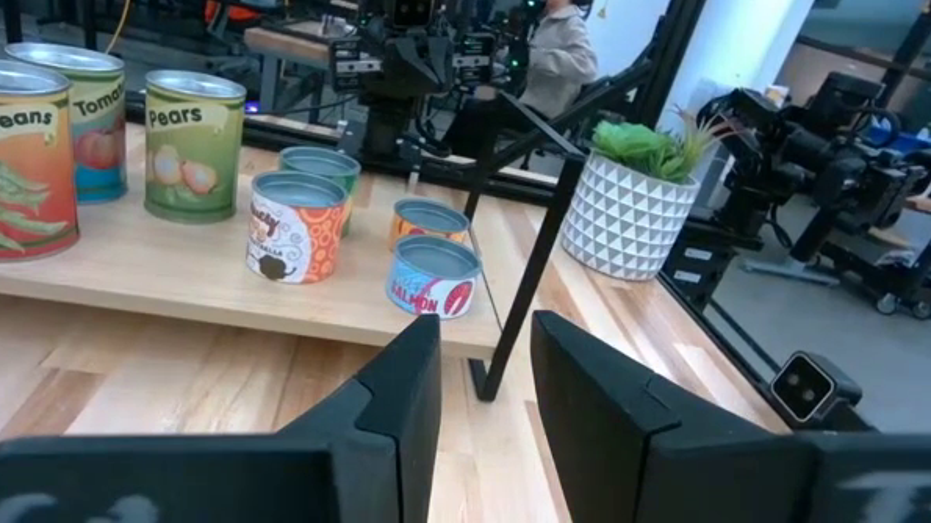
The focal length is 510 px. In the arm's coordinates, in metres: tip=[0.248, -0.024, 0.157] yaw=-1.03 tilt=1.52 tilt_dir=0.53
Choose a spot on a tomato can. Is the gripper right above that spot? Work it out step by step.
Tomato can: pixel (91, 68)
Going straight down, the gripper lands: below the picture
Error right in the picture ~ -0.250 m
Error up in the picture ~ 0.268 m
Picture right, in the arm's axes = (cos(yaw), sin(yaw)) = (cos(-1.03), sin(-1.03)) = (0.515, -0.857)
Picture up, in the arm's axes = (-sin(yaw), cos(yaw)) = (0.857, 0.515)
Move = error right * picture right + error up * picture up = -0.250 * (0.515, -0.857) + 0.268 * (0.857, 0.515) = (0.101, 0.352) m
Goal = tip + move = (0.248, -0.024) + (0.101, 0.352) = (0.349, 0.328) m
Length of the move = sqrt(0.101**2 + 0.352**2) = 0.366 m
Lined up (within 0.02 m)? 0.366 >= 0.02, so no
